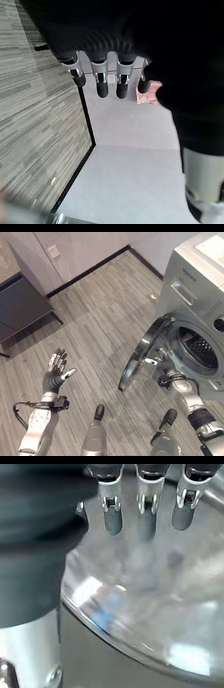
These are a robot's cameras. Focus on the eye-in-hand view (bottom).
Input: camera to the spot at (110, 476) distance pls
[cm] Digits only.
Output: 12.1
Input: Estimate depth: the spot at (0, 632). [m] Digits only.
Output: 0.079
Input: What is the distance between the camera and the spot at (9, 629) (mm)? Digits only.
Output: 79
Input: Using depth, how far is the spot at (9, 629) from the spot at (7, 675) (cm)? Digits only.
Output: 1.7
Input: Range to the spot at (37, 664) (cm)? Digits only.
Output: 8.6
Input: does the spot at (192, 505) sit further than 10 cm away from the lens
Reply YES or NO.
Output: YES
